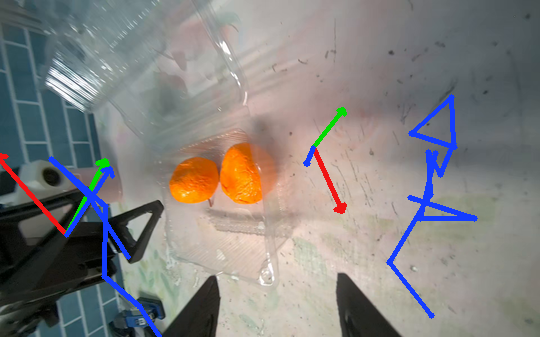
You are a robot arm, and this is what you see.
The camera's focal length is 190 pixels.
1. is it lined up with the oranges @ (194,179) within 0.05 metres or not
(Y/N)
N
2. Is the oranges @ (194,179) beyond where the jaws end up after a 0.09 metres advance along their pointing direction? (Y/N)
Y
